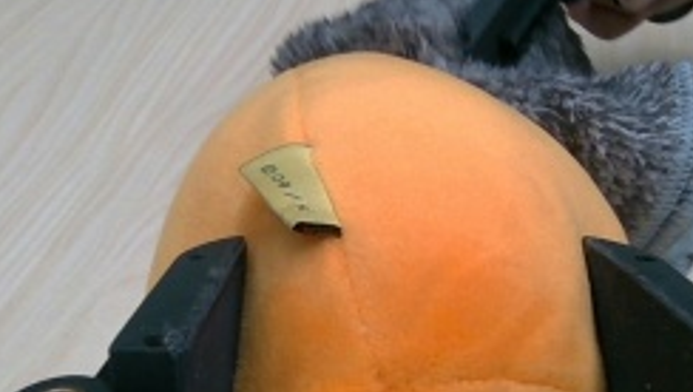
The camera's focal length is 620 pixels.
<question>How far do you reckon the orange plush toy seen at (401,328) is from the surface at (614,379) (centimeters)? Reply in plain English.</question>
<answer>Approximately 3.1 cm.</answer>
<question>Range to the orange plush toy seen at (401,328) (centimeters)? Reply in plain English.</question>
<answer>The depth is 8.2 cm.</answer>
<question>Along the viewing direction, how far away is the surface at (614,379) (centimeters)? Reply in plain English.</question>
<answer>I'd estimate 8.4 cm.</answer>
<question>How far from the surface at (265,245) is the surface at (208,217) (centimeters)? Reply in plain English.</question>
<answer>I'd say 1.4 cm.</answer>
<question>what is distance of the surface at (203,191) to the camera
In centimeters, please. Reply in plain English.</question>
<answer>Somewhere near 10.7 cm.</answer>
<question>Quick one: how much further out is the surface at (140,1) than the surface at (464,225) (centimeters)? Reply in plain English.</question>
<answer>30.7 cm.</answer>
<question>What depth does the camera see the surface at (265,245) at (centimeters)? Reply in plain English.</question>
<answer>Somewhere near 9.3 cm.</answer>
